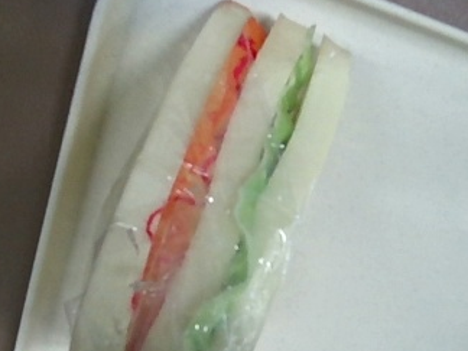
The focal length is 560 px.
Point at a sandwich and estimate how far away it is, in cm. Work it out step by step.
Pixel: (191, 254)
Endpoints: (102, 235), (269, 301)
Apparent size = √((269 − 102)² + (301 − 235)²) = 180 px
Real size ≈ 4.2 cm
Depth = focal length × real size ÷ apparent size = 560 × 4.2 ÷ 180 = 13.1 cm
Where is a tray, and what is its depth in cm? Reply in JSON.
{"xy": [406, 254], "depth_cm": 23.2}
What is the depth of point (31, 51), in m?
0.190
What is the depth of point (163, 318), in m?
0.128
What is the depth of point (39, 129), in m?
0.201
